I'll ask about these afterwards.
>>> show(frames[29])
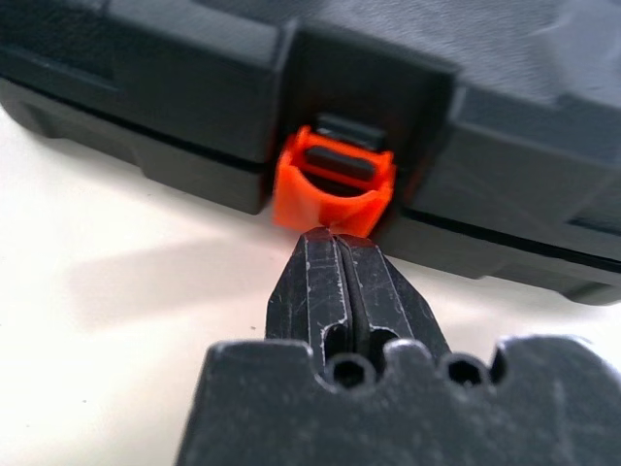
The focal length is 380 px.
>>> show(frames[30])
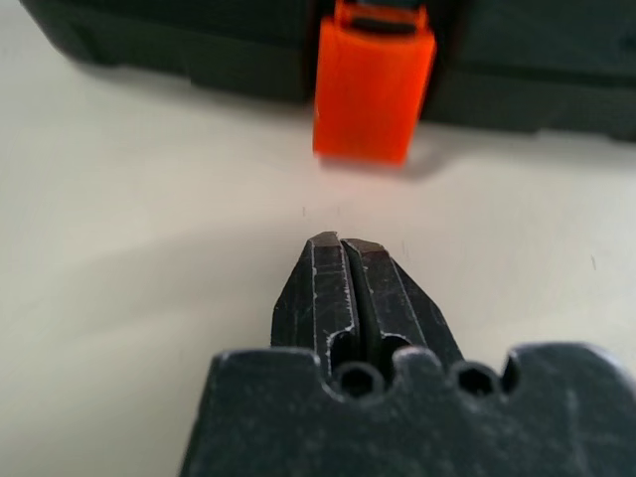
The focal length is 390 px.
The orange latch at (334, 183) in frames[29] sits 9.2 cm from the camera.
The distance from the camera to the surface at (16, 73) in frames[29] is 9.6 cm.
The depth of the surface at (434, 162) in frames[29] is 8.1 cm.
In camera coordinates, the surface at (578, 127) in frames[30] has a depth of 11.8 cm.
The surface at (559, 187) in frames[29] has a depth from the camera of 8.1 cm.
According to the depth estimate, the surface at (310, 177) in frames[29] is 9.3 cm from the camera.
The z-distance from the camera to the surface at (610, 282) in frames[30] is 10.9 cm.
